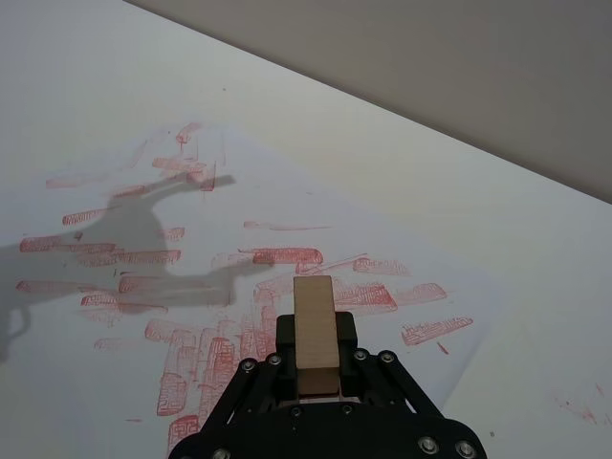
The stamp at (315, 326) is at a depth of 0.155 meters.
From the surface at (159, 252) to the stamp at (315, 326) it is 0.118 meters.
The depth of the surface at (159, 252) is 0.225 meters.
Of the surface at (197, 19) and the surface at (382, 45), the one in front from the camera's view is the surface at (382, 45).
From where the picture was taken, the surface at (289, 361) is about 0.148 meters away.
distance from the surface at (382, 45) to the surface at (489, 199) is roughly 0.183 meters
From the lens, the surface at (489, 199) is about 0.281 meters away.
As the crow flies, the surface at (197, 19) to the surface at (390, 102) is 0.297 meters.
